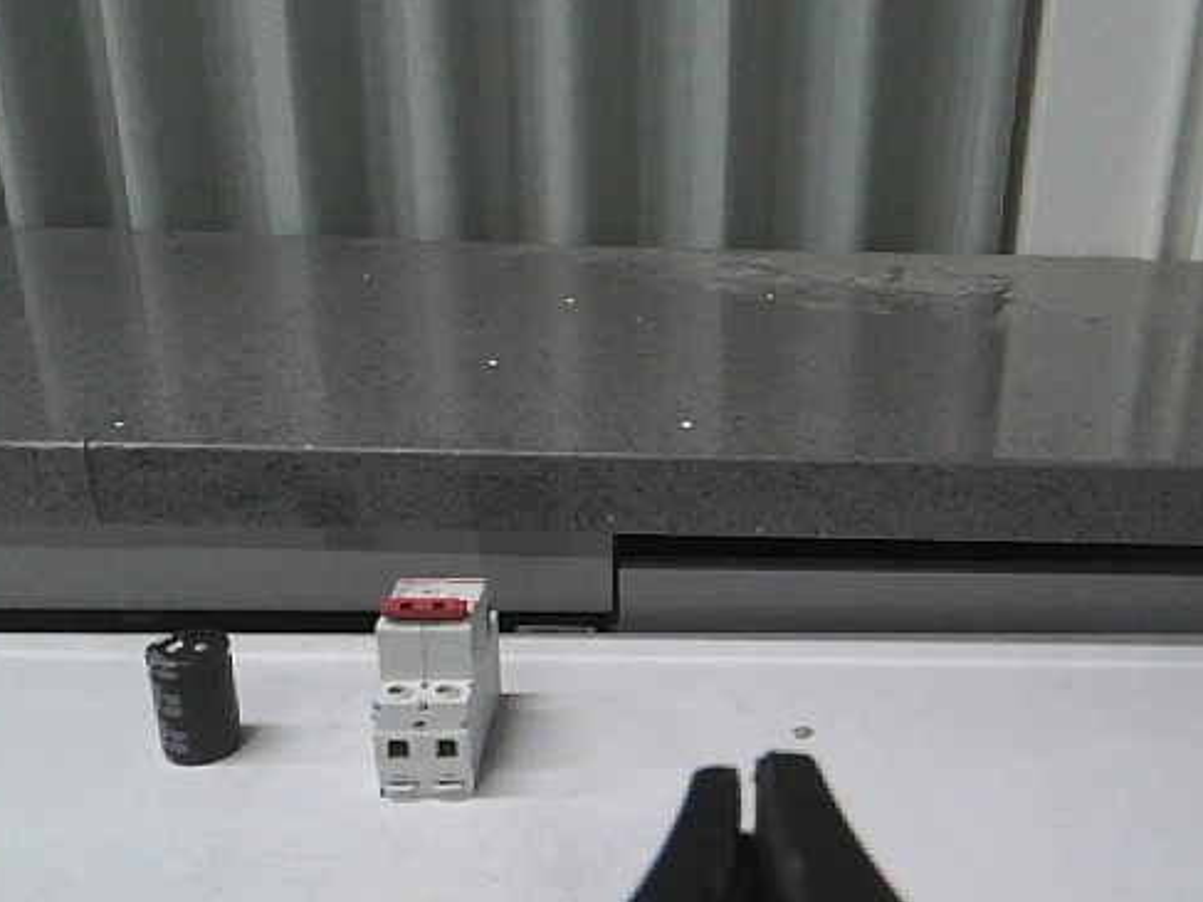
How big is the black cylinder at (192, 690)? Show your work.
Physical size ≈ 5.2 cm
Edges: (184, 630), (203, 762)
Size in the image = √((203 - 184)² + (762 - 630)²) = 133 px
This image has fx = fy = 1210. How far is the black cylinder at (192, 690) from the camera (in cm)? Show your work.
Distance from the camera = focal length × physical size / size in the image = 1210 × 5.2 / 133 = 47.3 cm
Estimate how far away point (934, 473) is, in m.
0.552
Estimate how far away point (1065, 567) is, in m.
0.599
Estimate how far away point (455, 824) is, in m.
0.451
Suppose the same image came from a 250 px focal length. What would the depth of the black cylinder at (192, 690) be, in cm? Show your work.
Distance from the camera = focal length × physical size / size in the image = 250 × 5.2 / 133 = 9.8 cm
